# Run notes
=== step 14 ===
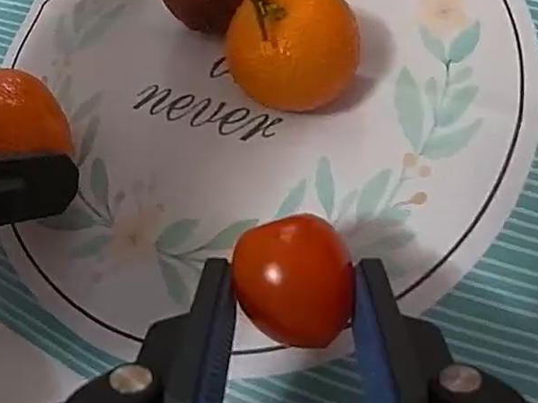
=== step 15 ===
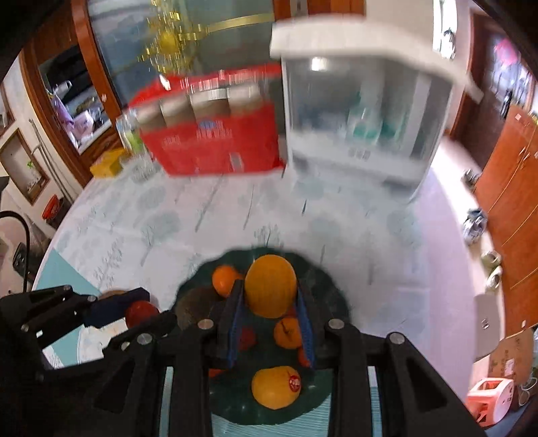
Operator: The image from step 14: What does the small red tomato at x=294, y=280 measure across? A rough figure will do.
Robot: 25 millimeters
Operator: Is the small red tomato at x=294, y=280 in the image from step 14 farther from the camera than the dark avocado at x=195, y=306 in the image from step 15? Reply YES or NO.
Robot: NO
